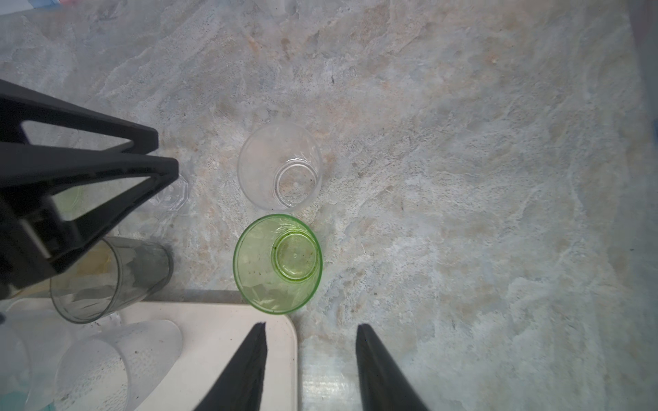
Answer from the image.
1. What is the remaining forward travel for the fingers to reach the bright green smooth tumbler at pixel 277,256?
The bright green smooth tumbler at pixel 277,256: 15.1 centimetres.
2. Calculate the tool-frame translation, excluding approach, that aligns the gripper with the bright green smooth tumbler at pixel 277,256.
Aligning the claw with the bright green smooth tumbler at pixel 277,256 in the gripper frame takes 3.6 centimetres to the left and 8.0 centimetres down.
